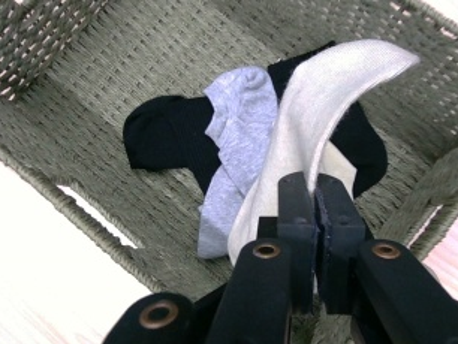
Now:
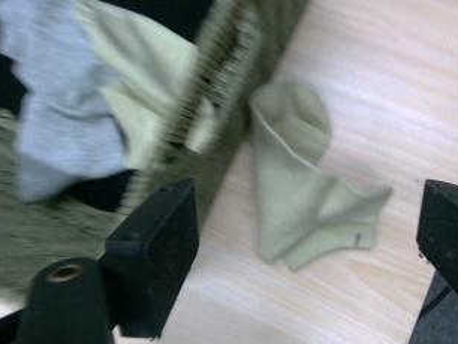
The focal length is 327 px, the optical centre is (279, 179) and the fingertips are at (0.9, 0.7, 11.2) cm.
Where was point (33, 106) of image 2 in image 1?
[228, 188]
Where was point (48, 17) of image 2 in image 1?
[247, 114]
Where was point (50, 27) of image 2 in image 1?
[247, 123]
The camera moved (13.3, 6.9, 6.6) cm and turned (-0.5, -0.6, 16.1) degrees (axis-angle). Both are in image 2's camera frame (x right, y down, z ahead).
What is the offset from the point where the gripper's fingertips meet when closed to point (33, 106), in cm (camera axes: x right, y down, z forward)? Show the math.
In image 1: (228, 188)
Lens distortion: small
Without the rotation = (228, 188) rotated by (0.5, 0.6, -16.1) degrees = (236, 198)
Disparity in x = 236 − 33 = 203 px
Pixels from centre = 236 − 279 = -43 px
Depth = (focal length × move right − pixels from centre × move ahead) ÷ disparity = (327 × 13.3 − (-43) × 6.6) ÷ 203 = (4349.1 − (-283.8)) ÷ 203 = 4632.9 ÷ 203 = 22.8 cm
Right of the camera ≈ -17.4 cm
Down from the camera ≈ -5.1 cm
From the fingertips = (right, down, depth) − fingertips = (-17.4, -5.1, 22.8) − (0.9, 0.7, 11.2) = (-18.3, -5.8, 11.6) cm
Between the fingers? no
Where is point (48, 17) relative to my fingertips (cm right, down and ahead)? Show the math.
In image 1: (247, 114)
Lens distortion: small
Without the rotation = (247, 114) rotated by (0.5, 0.6, -16.1) degrees = (233, 122)
Disparity in x = 233 − 48 = 185 px
Pixels from centre = 233 − 279 = -46 px
Depth = (focal length × move right − pixels from centre × move ahead) ÷ disparity = (327 × 13.3 − (-46) × 6.6) ÷ 185 = (4349.1 − (-303.6)) ÷ 185 = 4652.7 ÷ 185 = 25.1 cm
Right of the camera ≈ -17.9 cm
Down from the camera ≈ -12.6 cm
From the fingertips = (right, down, depth) − fingertips = (-17.9, -12.6, 25.1) − (0.9, 0.7, 11.2) = (-18.8, -13.3, 13.9) cm
Between the fingers? no
